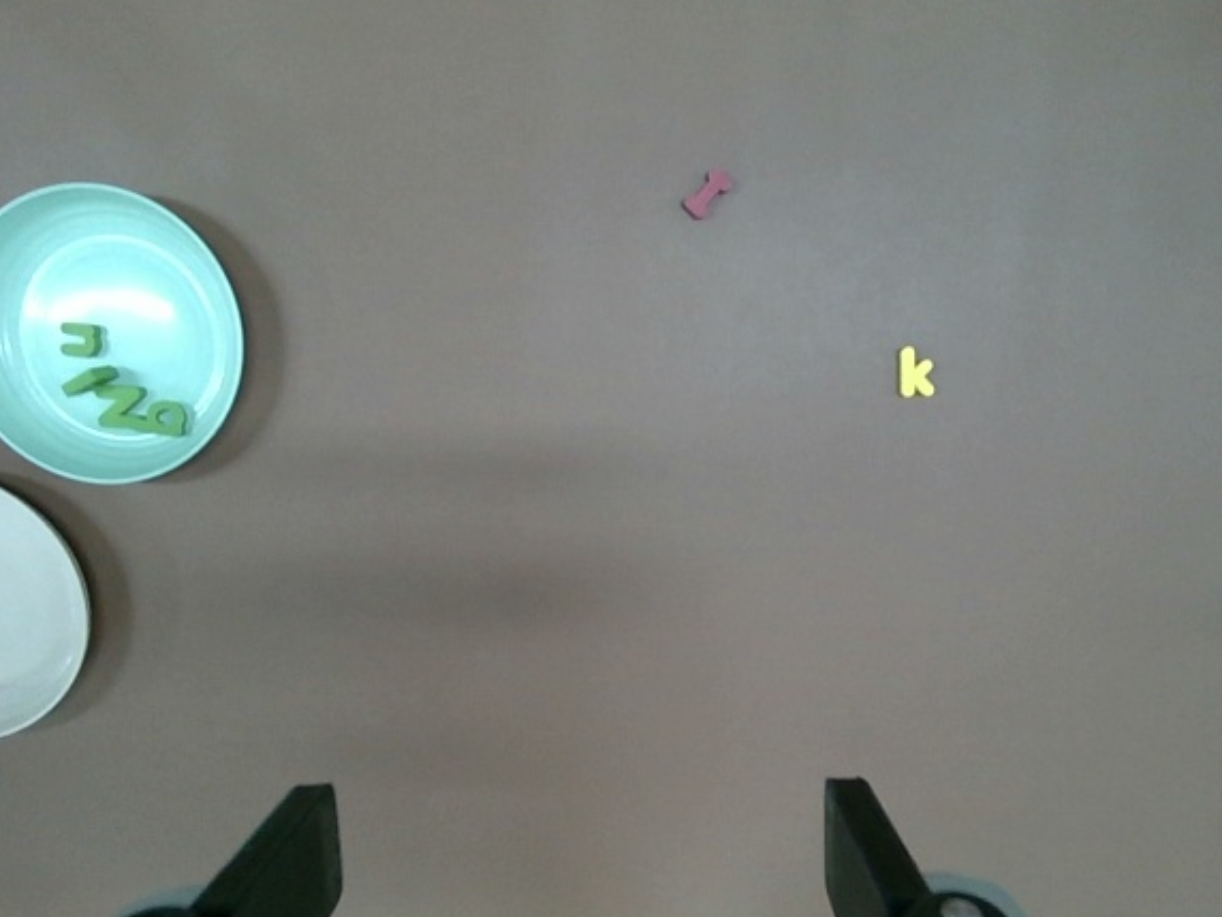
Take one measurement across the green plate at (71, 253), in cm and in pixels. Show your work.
Actual span ~ 19.8 cm
Edge pixels: (97, 184), (97, 482)
Span in pixels = 482 - 184 = 298 px
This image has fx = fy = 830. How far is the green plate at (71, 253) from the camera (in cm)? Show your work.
Depth = focal length * actual span / span in pixels = 830 * 19.8 / 298 = 55.1 cm
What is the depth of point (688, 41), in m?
0.537
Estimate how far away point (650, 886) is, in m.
0.635
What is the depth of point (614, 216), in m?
0.556
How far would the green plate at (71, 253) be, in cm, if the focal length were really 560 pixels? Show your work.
Depth = focal length * actual span / span in pixels = 560 * 19.8 / 298 = 37.2 cm
